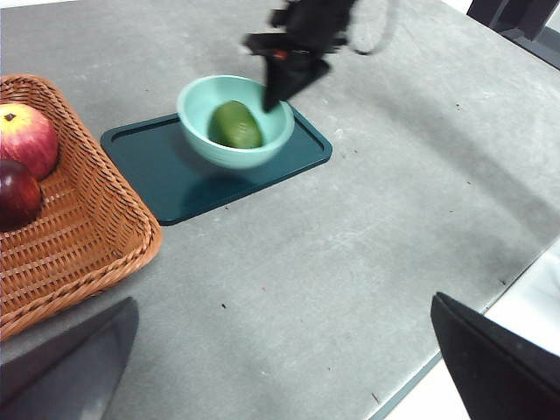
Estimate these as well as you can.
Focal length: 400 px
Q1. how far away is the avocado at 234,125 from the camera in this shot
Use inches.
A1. 18.0 inches

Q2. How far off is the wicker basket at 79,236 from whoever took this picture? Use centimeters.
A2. 38.9 centimeters

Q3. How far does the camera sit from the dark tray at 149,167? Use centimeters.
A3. 47.4 centimeters

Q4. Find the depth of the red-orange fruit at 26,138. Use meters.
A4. 0.379 meters

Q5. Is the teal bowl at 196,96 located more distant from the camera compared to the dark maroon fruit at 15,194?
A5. yes

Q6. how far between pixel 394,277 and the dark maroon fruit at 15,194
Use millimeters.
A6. 379 millimeters

